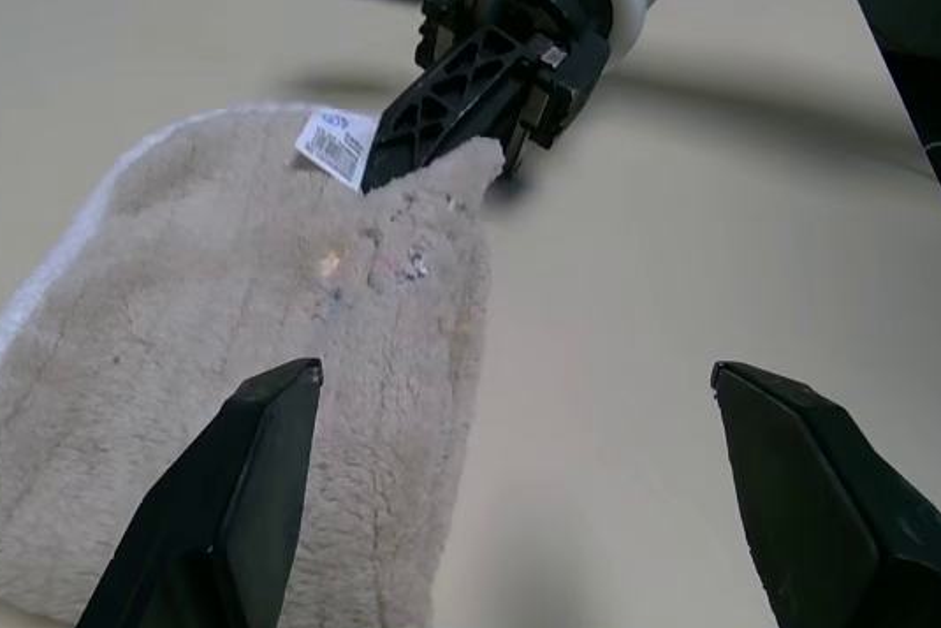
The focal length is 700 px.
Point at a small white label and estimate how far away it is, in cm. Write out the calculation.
Pixel: (336, 138)
Edge pixels: (300, 136), (366, 154)
Size in the image = sqrt((366 - 300)**2 + (154 - 136)**2) = 68 px
True size ~ 2.3 cm
Distance = focal length * true size / size in the image = 700 * 2.3 / 68 = 23.7 cm
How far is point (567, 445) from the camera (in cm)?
22.0
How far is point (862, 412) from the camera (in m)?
0.24
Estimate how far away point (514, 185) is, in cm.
30.6
